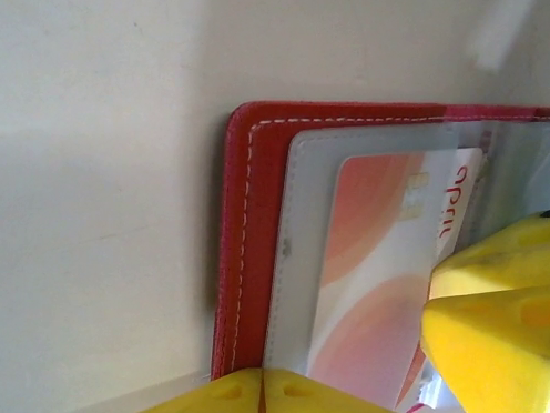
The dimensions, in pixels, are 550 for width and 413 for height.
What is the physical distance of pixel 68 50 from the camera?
2.29 inches

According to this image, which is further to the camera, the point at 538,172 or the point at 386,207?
the point at 538,172

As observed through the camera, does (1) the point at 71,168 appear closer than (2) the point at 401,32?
Yes

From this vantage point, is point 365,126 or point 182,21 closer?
point 182,21

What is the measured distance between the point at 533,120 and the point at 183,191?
0.369 feet

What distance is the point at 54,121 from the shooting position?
0.196 ft

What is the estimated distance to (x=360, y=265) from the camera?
0.107 m

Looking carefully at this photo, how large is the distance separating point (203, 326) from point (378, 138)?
0.055 meters

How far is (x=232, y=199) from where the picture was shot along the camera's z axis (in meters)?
0.078

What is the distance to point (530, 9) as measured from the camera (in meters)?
0.116

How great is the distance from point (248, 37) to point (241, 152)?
0.019 metres

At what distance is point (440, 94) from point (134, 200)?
76 mm

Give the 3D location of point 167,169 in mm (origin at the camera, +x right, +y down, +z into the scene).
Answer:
(-18, -6, 72)

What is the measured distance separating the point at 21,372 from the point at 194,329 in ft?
0.102

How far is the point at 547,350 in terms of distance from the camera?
0.077 meters

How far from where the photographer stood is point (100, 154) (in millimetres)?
65

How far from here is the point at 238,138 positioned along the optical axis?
7.3cm

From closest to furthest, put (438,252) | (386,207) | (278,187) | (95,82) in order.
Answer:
(95,82)
(278,187)
(386,207)
(438,252)

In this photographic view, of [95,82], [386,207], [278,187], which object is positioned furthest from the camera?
[386,207]

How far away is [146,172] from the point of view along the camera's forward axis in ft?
0.229

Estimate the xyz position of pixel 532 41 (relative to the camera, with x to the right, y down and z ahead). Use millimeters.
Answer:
(69, -44, 122)

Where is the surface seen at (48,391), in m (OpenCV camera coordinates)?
(-0.039, 0.032, 0.072)

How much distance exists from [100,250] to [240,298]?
3.0 centimetres
